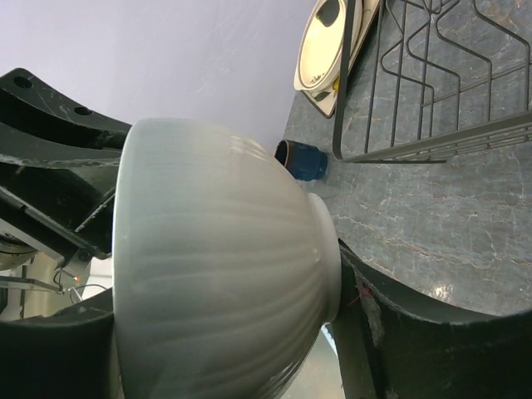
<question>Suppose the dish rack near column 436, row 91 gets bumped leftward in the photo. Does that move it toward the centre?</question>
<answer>Yes</answer>
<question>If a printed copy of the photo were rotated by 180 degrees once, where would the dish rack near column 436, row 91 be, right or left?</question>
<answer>Left</answer>
